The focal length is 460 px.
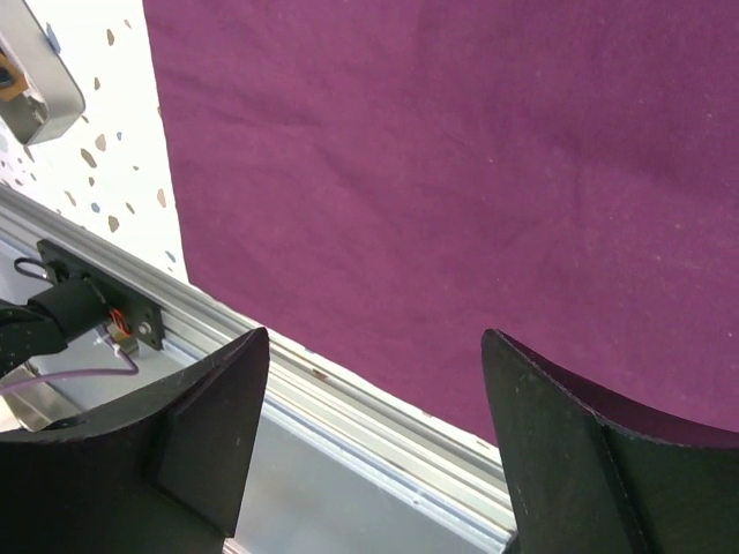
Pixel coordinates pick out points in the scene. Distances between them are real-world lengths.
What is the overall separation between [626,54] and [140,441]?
212mm

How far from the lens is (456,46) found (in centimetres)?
21.1

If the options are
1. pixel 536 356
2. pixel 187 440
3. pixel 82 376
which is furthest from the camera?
pixel 82 376

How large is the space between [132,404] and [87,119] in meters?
0.40

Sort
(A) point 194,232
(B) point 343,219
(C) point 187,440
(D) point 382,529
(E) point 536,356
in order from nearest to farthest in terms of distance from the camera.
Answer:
(C) point 187,440 < (E) point 536,356 < (B) point 343,219 < (A) point 194,232 < (D) point 382,529

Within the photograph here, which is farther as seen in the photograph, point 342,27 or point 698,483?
point 342,27

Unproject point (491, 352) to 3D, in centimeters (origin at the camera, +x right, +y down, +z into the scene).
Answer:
(3.4, 2.1, 13.9)

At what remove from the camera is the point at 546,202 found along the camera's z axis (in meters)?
0.23

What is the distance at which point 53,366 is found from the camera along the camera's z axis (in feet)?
2.51

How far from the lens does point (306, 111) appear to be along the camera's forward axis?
0.886ft

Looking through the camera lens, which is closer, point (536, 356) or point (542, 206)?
point (536, 356)

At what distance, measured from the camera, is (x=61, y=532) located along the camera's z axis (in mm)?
58

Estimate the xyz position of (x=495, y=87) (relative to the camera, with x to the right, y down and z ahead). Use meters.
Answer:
(0.055, -0.092, 0.212)

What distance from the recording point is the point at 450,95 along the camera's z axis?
0.22 metres

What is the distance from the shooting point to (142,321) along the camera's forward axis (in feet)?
1.66

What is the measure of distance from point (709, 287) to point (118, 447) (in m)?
0.24

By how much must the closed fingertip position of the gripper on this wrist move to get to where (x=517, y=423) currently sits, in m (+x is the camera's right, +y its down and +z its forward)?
(0.036, 0.017, -0.037)

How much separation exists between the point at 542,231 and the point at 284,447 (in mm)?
389

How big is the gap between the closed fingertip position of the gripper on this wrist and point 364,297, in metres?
0.17

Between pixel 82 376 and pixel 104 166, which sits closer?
pixel 104 166

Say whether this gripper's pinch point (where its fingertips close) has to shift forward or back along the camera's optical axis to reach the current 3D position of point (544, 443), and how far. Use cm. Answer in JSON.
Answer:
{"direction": "back", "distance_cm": 5.4}

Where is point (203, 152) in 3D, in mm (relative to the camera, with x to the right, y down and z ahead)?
(-129, -97, 333)

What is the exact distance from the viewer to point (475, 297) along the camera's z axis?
277 mm

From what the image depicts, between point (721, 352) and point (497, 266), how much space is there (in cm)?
11.7

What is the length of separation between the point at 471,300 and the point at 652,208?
0.11m

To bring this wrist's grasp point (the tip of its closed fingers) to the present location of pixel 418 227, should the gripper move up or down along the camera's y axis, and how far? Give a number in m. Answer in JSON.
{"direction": "up", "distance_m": 0.052}

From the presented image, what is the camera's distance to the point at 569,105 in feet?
0.66
